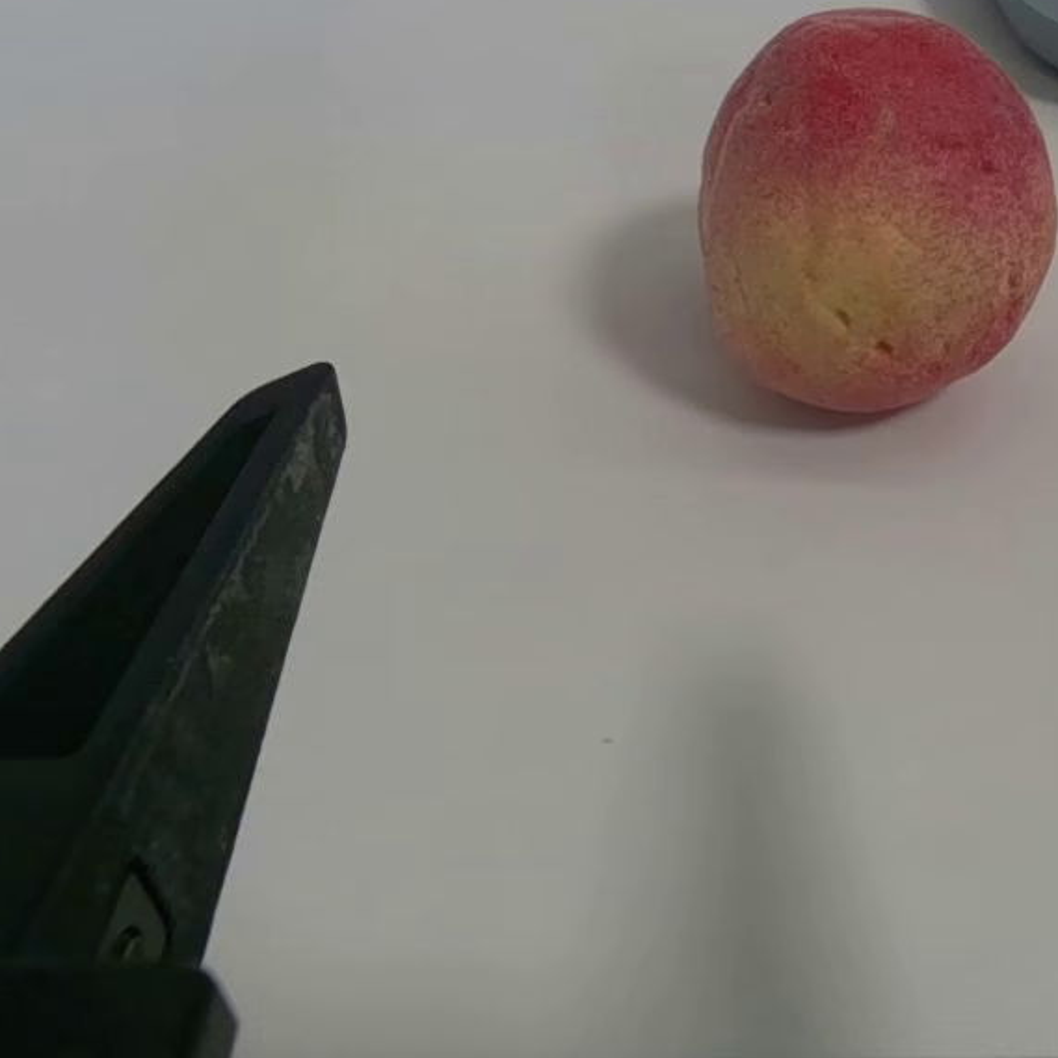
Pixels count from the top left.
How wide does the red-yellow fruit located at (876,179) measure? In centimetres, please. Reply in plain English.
The real-world width of the red-yellow fruit located at (876,179) is close to 6.6 cm.
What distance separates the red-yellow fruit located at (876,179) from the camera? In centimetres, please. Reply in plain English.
Looking through the camera, the red-yellow fruit located at (876,179) is about 20.8 cm away.
